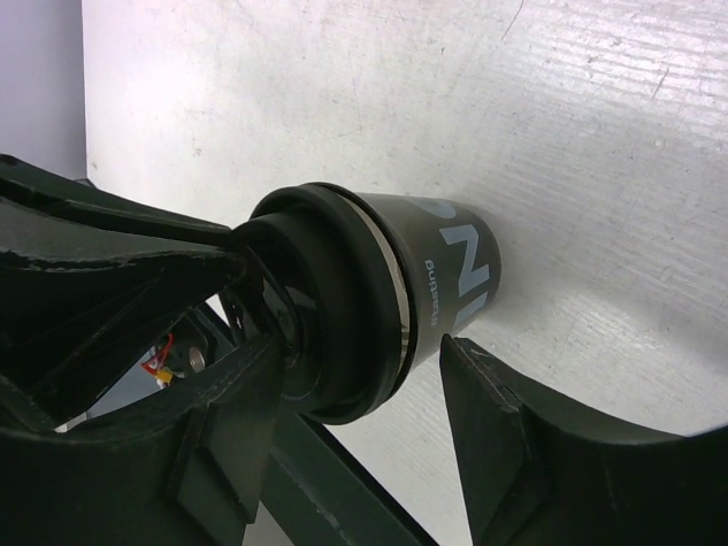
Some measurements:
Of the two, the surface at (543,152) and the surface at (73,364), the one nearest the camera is the surface at (73,364).
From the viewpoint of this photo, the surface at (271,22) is 303 millimetres away.
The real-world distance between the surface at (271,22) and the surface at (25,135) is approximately 457 millimetres.
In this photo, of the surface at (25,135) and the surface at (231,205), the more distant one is the surface at (25,135).
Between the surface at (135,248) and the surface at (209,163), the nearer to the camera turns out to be the surface at (135,248).
